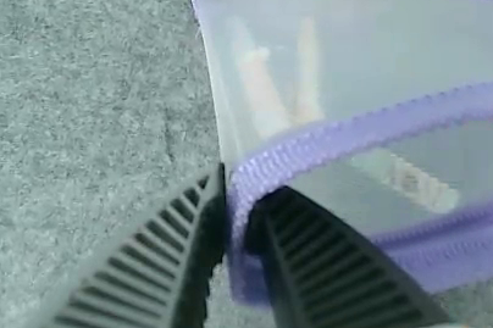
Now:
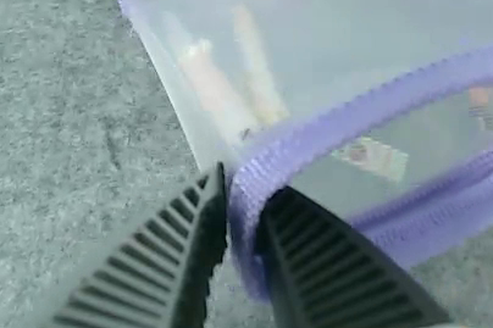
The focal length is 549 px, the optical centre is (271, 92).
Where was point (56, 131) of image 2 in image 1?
[117, 114]
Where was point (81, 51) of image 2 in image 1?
[152, 40]
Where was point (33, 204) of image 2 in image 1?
[85, 181]
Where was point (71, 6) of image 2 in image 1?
out of view
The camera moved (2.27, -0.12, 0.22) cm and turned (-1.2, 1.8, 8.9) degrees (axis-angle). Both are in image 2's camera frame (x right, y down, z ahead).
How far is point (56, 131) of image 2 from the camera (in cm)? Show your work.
In image 1: (117, 114)
Lens distortion: small
Corrected for the turn = (117, 114) rotated by (1.2, -1.8, -8.9) degrees = (103, 128)
Disparity in x = 103 − 56 = 47 px
Pixels from centre = 103 − 271 = -168 px
Depth = (focal length × move right − pixels from centre × move ahead) ÷ disparity = (549 × 2.27 − (-168) × 0.22) ÷ 47 = (1246.23 − (-36.96)) ÷ 47 = 1283.19 ÷ 47 = 27.3 cm
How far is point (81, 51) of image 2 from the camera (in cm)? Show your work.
In image 1: (152, 40)
Lens distortion: small
Corrected for the turn = (152, 40) rotated by (1.2, -1.8, -8.9) degrees = (126, 49)
Disparity in x = 126 − 81 = 45 px
Pixels from centre = 126 − 271 = -145 px
Depth = (focal length × move right − pixels from centre × move ahead) ÷ disparity = (549 × 2.27 − (-145) × 0.22) ÷ 45 = (1246.23 − (-31.9)) ÷ 45 = 1278.13 ÷ 45 = 28.4 cm
